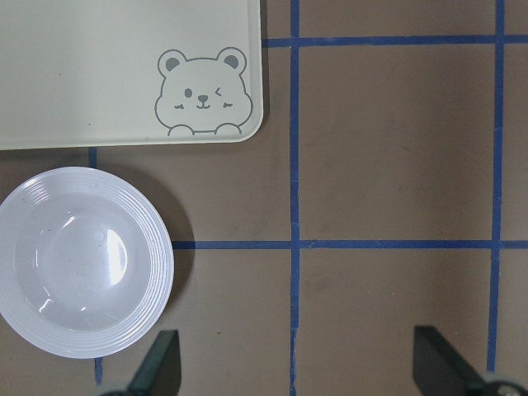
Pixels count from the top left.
Question: How far forward along the tool axis does the white round plate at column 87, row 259 sit relative to the gripper's fingertips?
A. 0.301 m
B. 0.197 m
C. 0.129 m
Answer: A. 0.301 m

